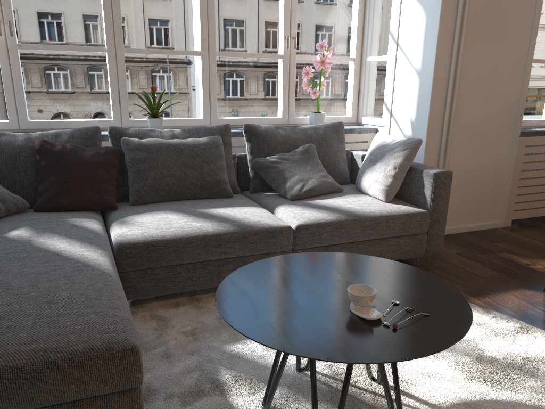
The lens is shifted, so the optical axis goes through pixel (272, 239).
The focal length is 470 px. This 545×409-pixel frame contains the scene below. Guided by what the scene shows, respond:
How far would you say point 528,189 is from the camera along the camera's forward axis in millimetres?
4075

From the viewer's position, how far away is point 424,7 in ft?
11.1

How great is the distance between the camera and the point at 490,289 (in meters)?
2.82

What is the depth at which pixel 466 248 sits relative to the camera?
354cm

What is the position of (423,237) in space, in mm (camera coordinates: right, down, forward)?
(972, -14, 3021)

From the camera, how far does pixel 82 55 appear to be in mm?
51965

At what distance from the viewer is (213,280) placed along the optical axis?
8.29ft

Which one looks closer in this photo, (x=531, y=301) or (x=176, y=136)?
(x=531, y=301)

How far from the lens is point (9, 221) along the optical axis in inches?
98.2

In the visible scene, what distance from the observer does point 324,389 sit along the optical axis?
1852 mm

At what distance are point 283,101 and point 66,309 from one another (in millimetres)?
2910

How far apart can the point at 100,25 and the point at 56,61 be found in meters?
6.27

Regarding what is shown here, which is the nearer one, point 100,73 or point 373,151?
point 373,151

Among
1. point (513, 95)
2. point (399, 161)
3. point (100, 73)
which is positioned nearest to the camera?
point (399, 161)

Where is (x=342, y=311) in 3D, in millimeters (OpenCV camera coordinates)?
(221, 226, 1484)

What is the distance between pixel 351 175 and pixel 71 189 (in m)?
2.11

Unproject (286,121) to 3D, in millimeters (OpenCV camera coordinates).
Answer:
(121, -1016, 4049)

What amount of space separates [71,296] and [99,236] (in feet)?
2.42

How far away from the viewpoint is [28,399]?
1317mm

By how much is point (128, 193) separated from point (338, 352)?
213 cm

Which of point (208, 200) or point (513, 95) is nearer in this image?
point (208, 200)

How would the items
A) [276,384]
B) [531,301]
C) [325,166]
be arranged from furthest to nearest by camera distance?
[325,166] → [531,301] → [276,384]

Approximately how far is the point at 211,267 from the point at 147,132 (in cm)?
114
